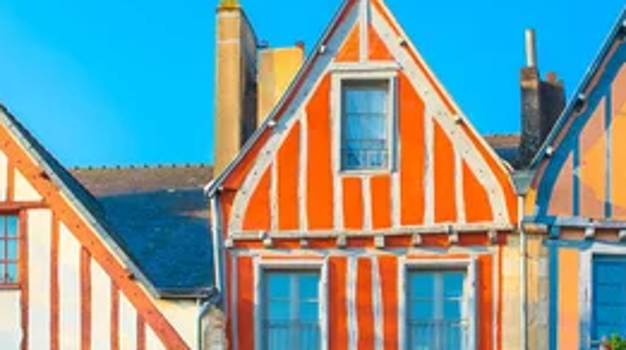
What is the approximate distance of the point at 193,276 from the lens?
16407 mm

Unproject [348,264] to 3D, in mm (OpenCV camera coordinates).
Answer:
(423, 1053, 15744)

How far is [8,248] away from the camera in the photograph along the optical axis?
16561 mm

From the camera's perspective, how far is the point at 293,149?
1605 cm

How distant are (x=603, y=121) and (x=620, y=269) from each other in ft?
5.74

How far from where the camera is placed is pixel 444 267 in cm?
1556

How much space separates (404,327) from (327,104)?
2.79 m

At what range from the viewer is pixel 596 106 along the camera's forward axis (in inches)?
609

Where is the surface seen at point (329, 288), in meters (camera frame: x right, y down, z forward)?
(0.20, 1.33, 15.76)

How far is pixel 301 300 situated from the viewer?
15.9 meters

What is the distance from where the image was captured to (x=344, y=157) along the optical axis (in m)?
16.0

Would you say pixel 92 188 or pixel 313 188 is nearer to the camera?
pixel 313 188

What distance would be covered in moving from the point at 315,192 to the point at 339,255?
0.80 meters

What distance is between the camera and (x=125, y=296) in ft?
52.5

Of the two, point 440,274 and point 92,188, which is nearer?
point 440,274

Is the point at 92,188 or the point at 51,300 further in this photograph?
the point at 92,188

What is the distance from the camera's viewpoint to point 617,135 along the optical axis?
15401 mm

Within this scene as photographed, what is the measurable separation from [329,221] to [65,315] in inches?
129

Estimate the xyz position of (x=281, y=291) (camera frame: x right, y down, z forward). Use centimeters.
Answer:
(-36, 137, 1596)

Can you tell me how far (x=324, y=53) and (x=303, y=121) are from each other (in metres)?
0.84

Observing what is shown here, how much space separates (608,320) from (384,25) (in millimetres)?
4372
